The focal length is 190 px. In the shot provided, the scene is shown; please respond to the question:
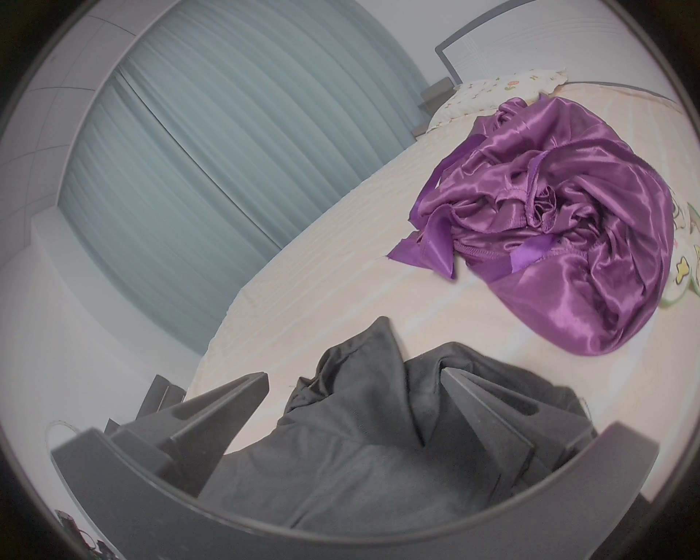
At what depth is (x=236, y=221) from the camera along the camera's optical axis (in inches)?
48.51

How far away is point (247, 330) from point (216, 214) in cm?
116.7

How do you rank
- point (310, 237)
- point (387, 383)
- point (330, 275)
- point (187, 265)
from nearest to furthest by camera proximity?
1. point (387, 383)
2. point (330, 275)
3. point (310, 237)
4. point (187, 265)

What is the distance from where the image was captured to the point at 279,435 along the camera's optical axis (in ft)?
0.530

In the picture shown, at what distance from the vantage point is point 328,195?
4.143 feet

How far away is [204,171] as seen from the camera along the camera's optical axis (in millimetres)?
1014

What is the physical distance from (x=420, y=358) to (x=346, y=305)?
15.5 cm

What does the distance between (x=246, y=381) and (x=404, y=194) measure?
49.4 centimetres

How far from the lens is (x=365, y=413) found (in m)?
0.131

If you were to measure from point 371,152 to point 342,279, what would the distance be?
1247 mm

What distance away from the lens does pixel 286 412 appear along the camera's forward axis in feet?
0.579

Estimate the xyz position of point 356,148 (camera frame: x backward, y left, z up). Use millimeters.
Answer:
(-1152, -46, 912)

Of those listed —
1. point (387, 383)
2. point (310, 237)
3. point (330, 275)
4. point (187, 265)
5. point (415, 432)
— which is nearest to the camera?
point (415, 432)

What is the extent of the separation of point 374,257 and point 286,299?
9.95 inches

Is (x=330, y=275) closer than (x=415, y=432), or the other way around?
(x=415, y=432)

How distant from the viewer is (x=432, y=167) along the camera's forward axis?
1.496 feet

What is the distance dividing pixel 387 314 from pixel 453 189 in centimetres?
15.3

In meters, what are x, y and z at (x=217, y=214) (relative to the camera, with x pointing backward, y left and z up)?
(-1.183, 0.979, 0.487)

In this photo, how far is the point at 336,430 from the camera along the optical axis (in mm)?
134

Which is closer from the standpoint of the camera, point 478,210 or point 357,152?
point 478,210

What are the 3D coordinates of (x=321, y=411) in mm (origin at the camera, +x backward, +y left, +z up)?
(-153, 27, -121)

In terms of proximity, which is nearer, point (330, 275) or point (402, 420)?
point (402, 420)

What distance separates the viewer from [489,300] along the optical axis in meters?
0.143
